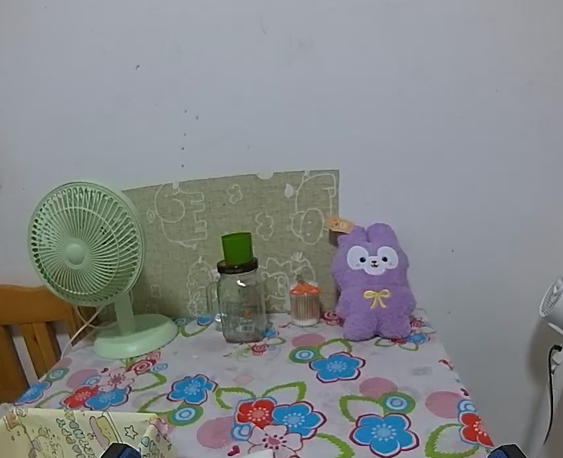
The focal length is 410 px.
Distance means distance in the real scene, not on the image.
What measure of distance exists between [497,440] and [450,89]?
85.0cm

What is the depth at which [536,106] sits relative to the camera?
2.346ft

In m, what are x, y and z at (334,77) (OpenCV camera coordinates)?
(0.095, -0.296, 0.751)

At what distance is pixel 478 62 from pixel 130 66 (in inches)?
27.30

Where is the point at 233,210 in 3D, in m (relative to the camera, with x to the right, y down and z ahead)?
(-0.094, -0.038, 0.812)

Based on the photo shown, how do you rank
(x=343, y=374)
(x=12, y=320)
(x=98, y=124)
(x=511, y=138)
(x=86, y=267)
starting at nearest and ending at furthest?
(x=343, y=374), (x=86, y=267), (x=511, y=138), (x=98, y=124), (x=12, y=320)

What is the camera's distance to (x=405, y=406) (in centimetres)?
46.8

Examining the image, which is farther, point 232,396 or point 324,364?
point 324,364

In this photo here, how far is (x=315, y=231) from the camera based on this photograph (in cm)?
80.4

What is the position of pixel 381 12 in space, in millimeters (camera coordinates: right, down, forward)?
(182, -442, 717)

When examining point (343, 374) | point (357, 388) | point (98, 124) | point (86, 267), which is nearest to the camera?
point (357, 388)

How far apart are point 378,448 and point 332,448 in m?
0.052

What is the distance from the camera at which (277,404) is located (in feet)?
1.649

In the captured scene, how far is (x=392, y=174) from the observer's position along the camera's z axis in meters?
0.771

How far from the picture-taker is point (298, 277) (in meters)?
0.821

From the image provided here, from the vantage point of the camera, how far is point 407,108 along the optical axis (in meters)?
0.748

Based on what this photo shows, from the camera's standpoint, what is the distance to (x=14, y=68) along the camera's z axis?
0.786 metres

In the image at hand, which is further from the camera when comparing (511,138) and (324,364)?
(511,138)

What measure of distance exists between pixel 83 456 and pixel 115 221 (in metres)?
0.363

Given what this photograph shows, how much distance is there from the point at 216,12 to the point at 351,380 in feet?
2.381

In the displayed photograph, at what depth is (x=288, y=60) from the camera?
2.469ft

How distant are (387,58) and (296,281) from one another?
48.5 centimetres

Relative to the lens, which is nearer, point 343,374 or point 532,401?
point 343,374
